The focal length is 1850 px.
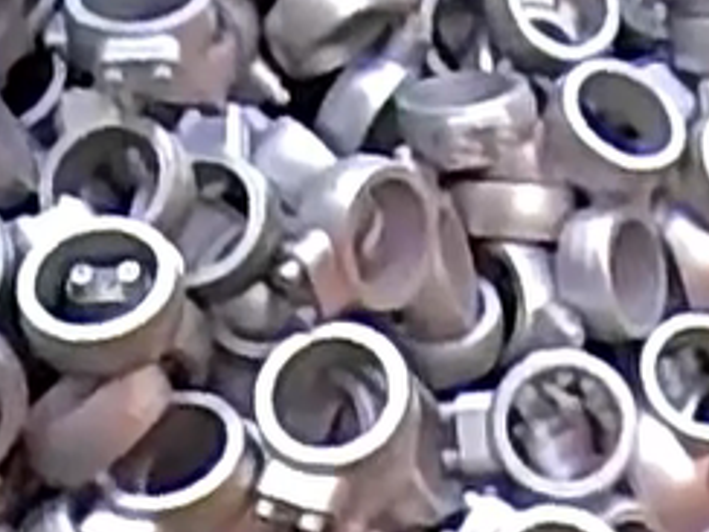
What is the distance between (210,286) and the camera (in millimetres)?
313

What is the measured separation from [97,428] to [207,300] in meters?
0.036

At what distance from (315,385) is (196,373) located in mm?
20

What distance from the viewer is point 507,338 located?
1.144 feet

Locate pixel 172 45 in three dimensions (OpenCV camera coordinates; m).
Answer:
(-0.031, -0.037, 0.310)

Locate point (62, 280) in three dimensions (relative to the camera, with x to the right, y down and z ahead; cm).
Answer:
(-4.7, 0.2, 29.7)

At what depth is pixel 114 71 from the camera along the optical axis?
0.307m

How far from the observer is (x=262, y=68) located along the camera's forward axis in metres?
0.343

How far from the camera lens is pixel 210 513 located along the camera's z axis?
0.295 meters

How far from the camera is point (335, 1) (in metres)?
0.338

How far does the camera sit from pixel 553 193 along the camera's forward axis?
0.348 metres

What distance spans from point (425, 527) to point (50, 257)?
8.0 cm

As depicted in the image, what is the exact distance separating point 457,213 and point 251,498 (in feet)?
0.252

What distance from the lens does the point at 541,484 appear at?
32.4cm

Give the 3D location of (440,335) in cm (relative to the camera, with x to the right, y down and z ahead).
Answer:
(1.5, 1.2, 33.4)

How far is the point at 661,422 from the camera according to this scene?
344 millimetres

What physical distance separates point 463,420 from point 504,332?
24 mm
